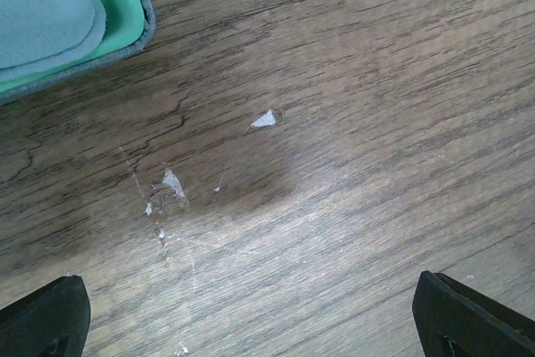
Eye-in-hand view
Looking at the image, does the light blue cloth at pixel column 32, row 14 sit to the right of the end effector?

nope

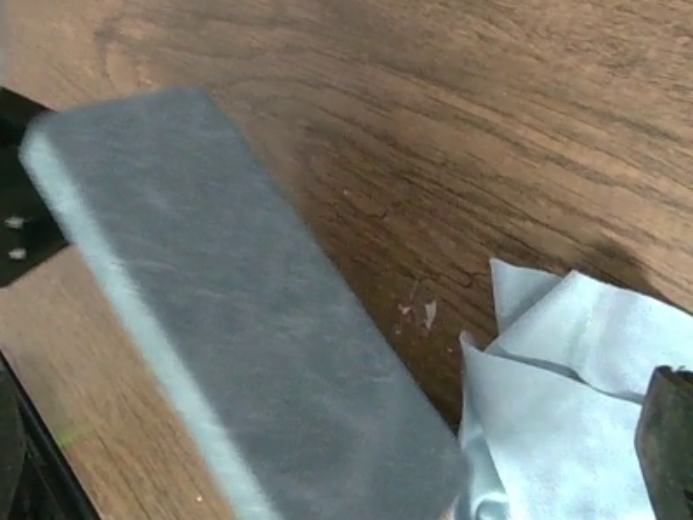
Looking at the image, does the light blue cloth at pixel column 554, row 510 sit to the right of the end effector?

yep

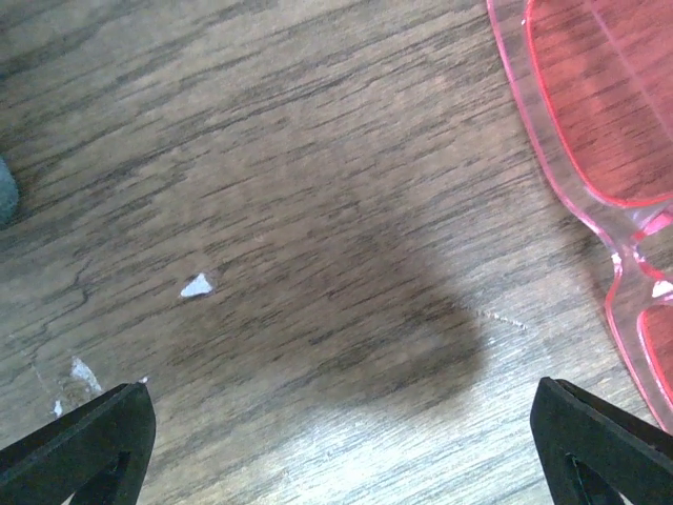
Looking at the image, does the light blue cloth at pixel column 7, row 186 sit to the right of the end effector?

nope

